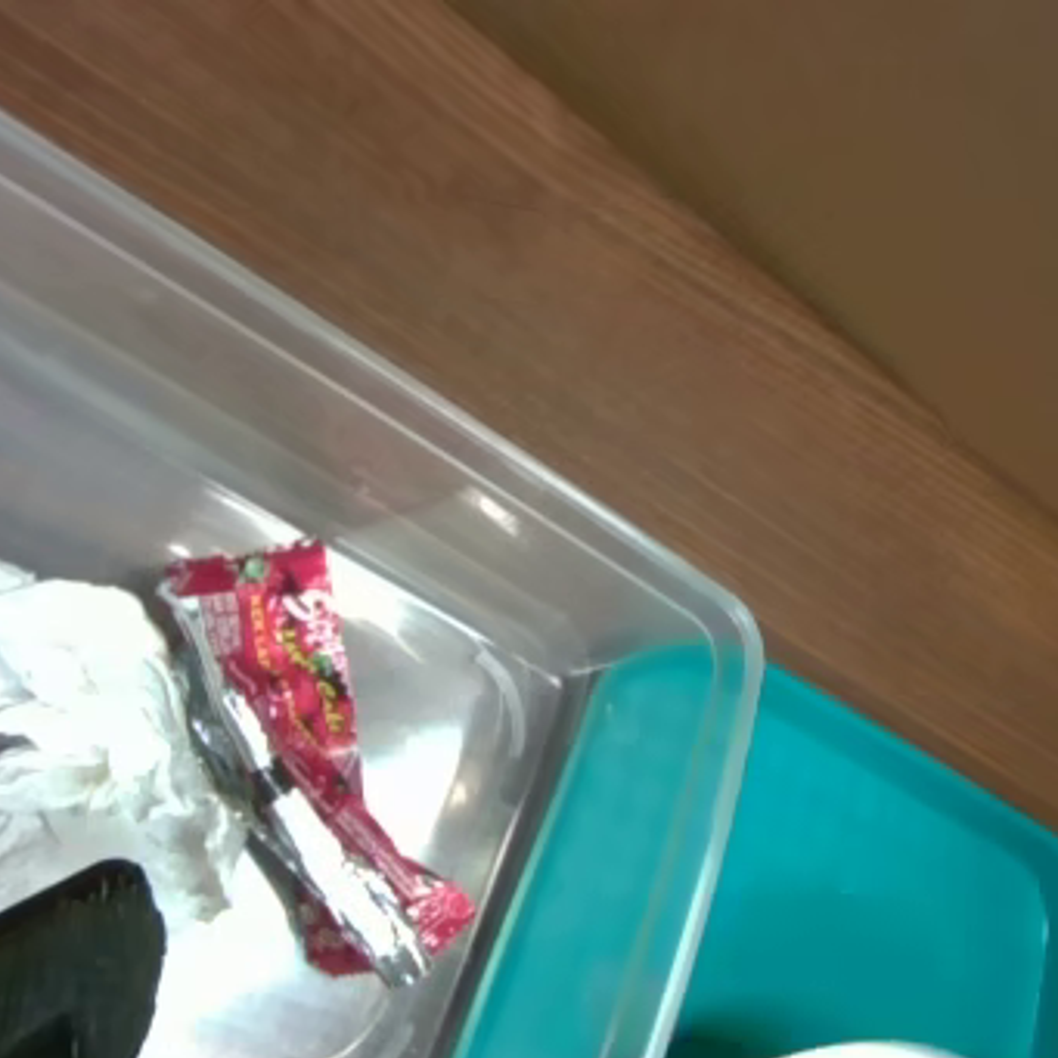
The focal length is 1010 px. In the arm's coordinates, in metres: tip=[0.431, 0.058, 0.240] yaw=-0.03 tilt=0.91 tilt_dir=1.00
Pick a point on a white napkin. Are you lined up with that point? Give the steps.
White napkin: pixel (38, 668)
Going straight down, the gripper lands at: (180, 869)
Offset right in the image ≈ -0.043 m
Offset up in the image ≈ 0.051 m
Image right, in the arm's axes = (cos(yaw), sin(yaw)) = (cos(-0.03), sin(-0.03)) = (1.000, -0.030)
Image up, in the arm's axes = (-sin(yaw), cos(yaw)) = (0.030, 1.000)
Move = offset right × image right + offset up × image up = -0.043 × (1.000, -0.030) + 0.051 × (0.030, 1.000) = (-0.041, 0.052) m
New position = tip + move = (0.431, 0.058) + (-0.041, 0.052) = (0.390, 0.110) m
Distance to move = √((-0.041)² + 0.052²) = 0.066 m
Lined up (within 0.02 m)? 0.066 ≥ 0.02, so no
